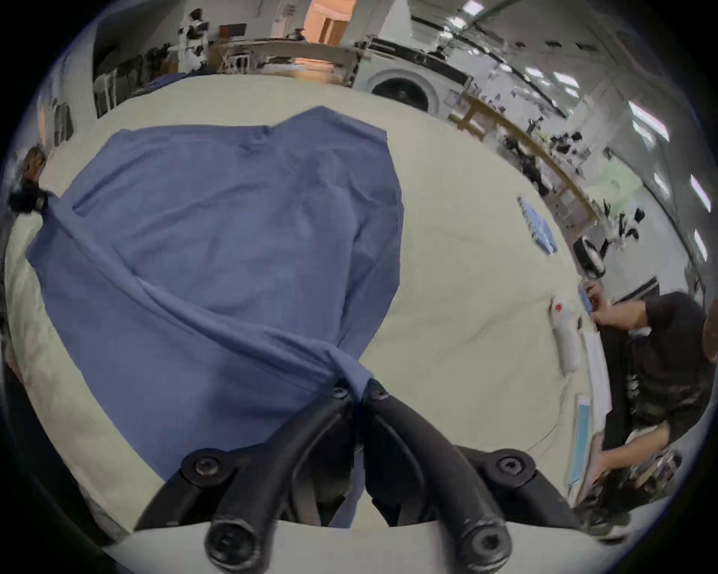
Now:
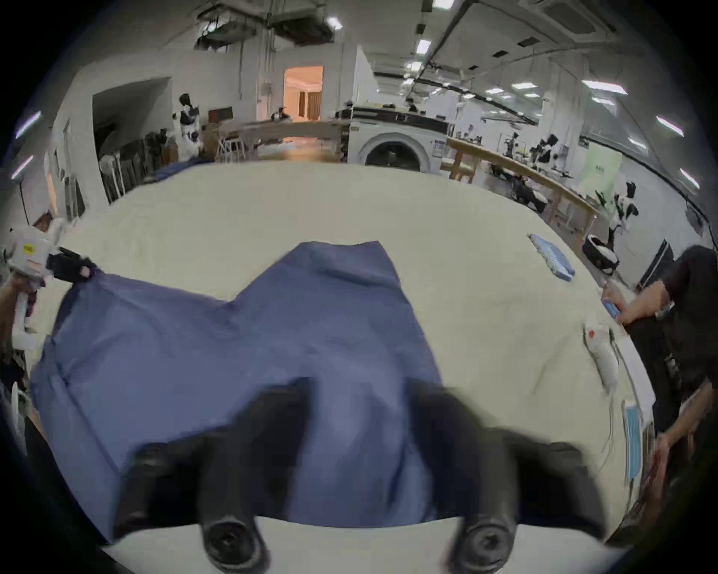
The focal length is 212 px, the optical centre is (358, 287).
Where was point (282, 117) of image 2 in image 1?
[297, 38]
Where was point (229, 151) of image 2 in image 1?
[233, 66]
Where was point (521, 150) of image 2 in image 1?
[542, 134]
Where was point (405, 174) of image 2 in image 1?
[406, 108]
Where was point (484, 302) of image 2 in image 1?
[445, 231]
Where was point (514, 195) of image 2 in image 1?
[520, 168]
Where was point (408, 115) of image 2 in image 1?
[428, 57]
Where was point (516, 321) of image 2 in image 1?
[477, 262]
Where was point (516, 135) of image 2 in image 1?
[542, 119]
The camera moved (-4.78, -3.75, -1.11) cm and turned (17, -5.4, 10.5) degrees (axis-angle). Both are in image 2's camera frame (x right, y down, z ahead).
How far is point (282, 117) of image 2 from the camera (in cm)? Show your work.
Same point in image 1: (297, 38)
Lens distortion: too large to triangulate
Depth by eye ≈ 251.6 cm
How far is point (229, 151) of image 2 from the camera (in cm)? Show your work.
Same point in image 1: (233, 66)
Lens distortion: too large to triangulate
Depth by eye ≈ 315.4 cm
